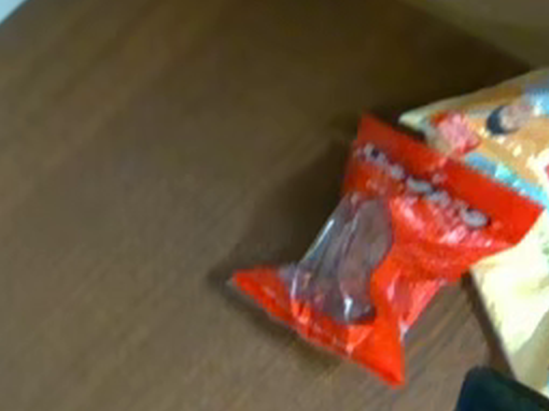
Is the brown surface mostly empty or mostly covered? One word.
Empty
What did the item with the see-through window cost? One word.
Unknown
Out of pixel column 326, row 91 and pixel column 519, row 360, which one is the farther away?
Pixel column 326, row 91
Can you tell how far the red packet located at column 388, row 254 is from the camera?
About 0.410 metres
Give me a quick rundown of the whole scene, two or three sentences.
A red packet with a clear window and white lettering lies on a brown wood-look surface. Next to it, cut off by the right edge, is a pale yellow printed packet. A dark object pokes in at the bottom right, and the left side of the surface is mostly bare.
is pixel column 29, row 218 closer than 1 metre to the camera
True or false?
True
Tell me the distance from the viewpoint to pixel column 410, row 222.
About 0.410 metres
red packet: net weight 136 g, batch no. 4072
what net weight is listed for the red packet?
136 g
